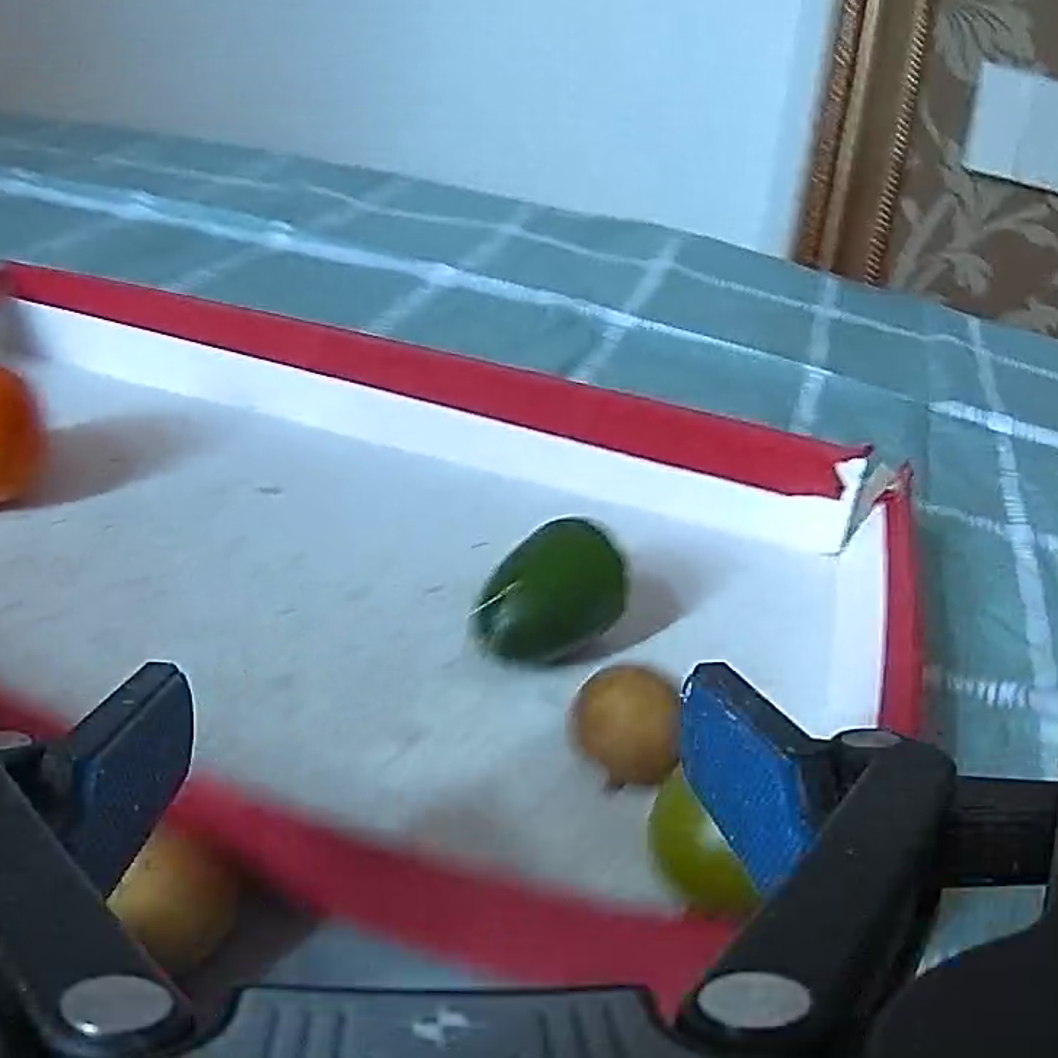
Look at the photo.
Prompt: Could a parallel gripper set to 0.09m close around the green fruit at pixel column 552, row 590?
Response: Yes.

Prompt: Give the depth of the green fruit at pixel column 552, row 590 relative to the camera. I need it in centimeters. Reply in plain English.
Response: Measured from the camera, the green fruit at pixel column 552, row 590 is 25.4cm away.

